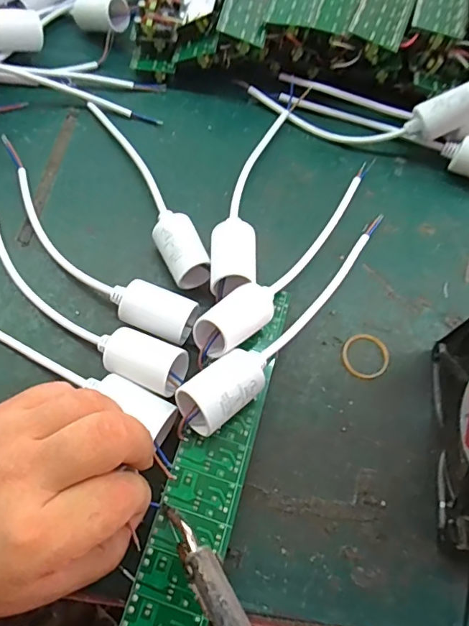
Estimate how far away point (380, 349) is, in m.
0.305
